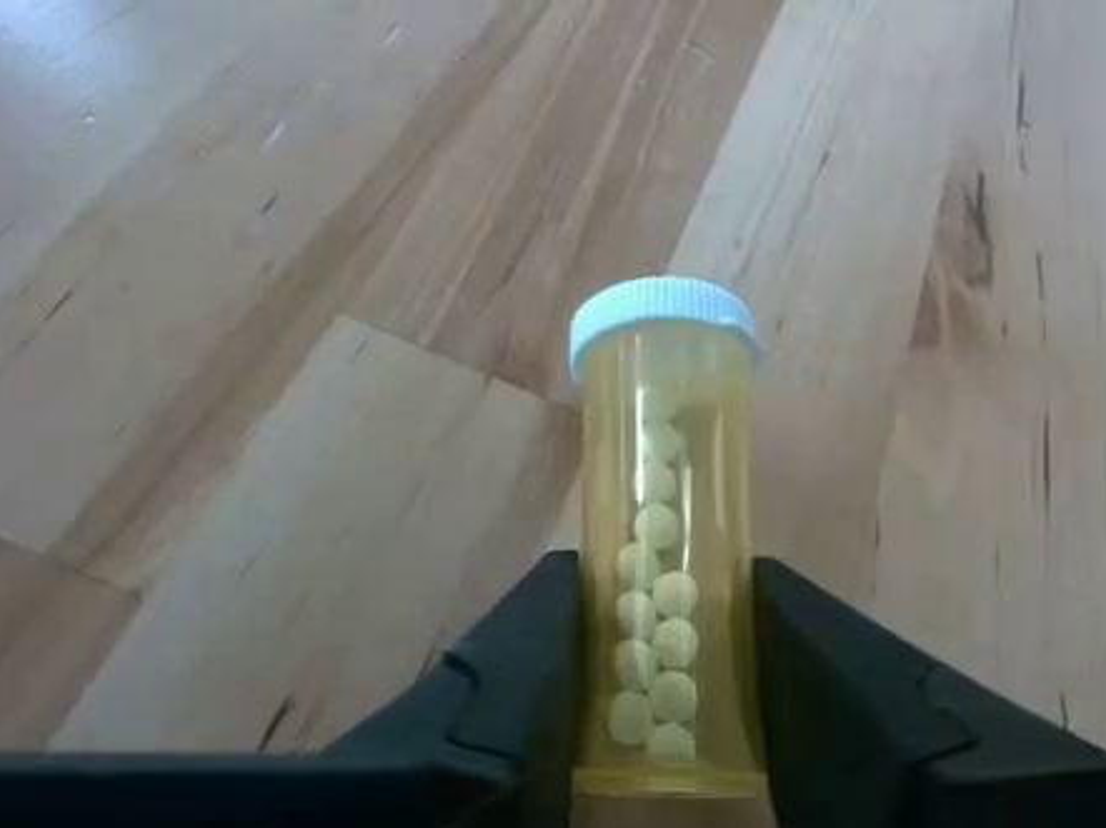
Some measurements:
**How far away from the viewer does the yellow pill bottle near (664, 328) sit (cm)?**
10.2 cm

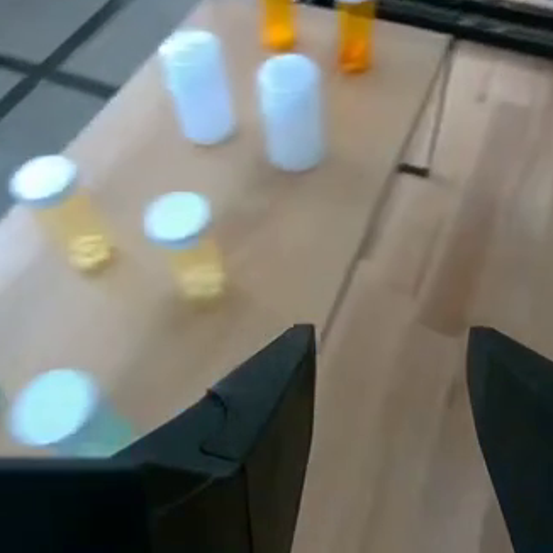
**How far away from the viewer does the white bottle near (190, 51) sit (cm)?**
29.9 cm

